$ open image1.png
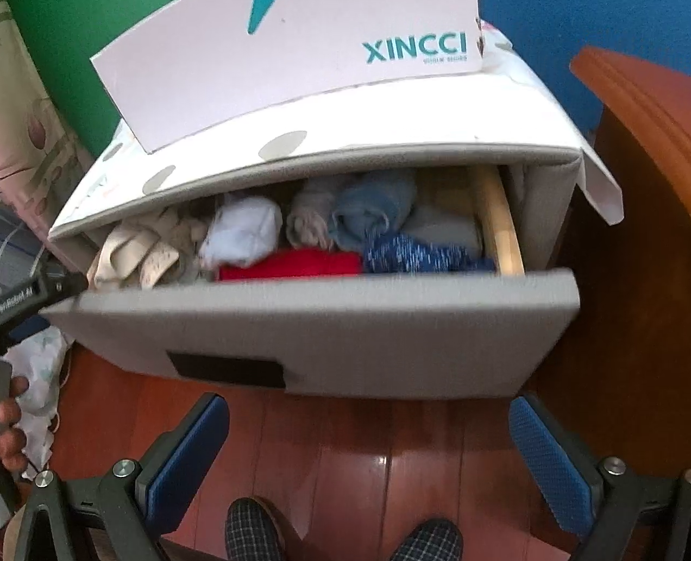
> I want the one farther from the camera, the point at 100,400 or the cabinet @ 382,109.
point at 100,400
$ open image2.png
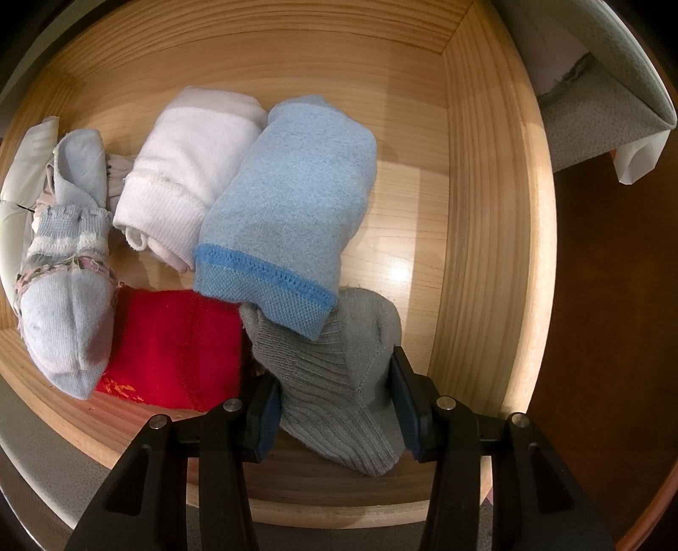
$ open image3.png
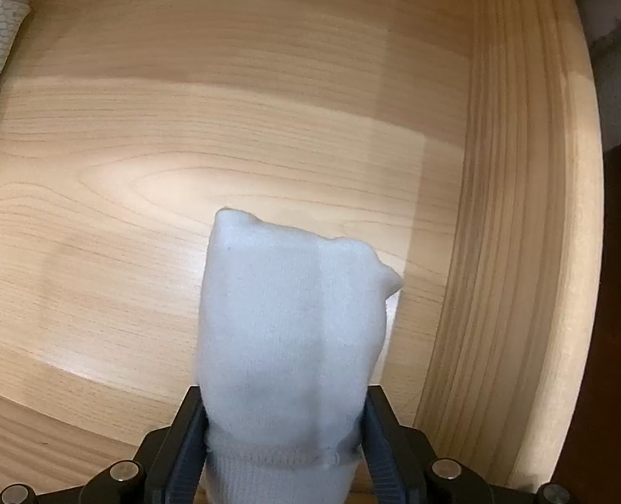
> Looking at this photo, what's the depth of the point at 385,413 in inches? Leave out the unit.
4.0
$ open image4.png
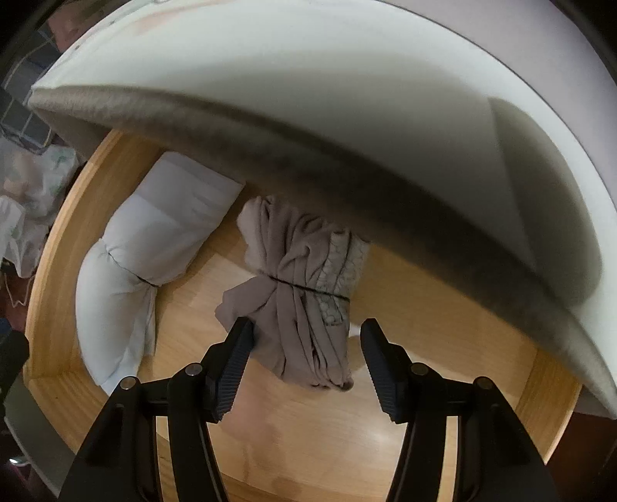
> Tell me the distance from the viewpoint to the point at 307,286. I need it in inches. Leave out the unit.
4.4
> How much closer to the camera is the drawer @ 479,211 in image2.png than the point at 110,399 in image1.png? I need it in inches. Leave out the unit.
22.5
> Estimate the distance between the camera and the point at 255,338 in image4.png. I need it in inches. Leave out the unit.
4.6
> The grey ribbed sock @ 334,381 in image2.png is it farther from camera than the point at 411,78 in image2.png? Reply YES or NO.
NO
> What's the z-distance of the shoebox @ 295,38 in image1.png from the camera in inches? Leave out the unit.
7.1
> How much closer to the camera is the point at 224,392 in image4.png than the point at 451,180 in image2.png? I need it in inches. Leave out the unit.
2.5
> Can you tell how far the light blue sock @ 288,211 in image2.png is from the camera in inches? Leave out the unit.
3.5
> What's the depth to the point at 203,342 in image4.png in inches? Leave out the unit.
5.5
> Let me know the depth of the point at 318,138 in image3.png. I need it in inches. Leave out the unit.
6.1
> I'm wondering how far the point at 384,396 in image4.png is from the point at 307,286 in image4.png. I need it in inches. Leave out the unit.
2.4
